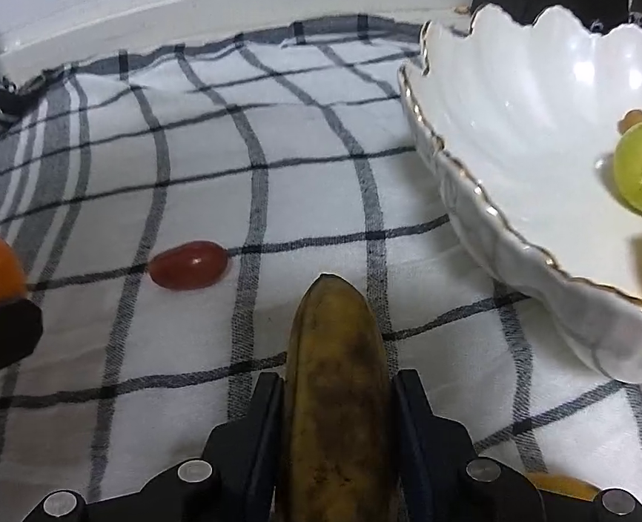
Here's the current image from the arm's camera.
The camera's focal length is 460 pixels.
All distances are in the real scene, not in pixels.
spatial distance the spot at pixel (259, 135) to the spot at pixel (437, 350) ... 7 inches
the spot at pixel (583, 452) observed depth ... 5 inches
the spot at pixel (38, 473) distance from viewpoint ... 5 inches
the spot at pixel (374, 121) vs the spot at pixel (346, 509) nearer ... the spot at pixel (346, 509)
direct distance the spot at pixel (6, 322)–the spot at pixel (374, 121) ... 9 inches
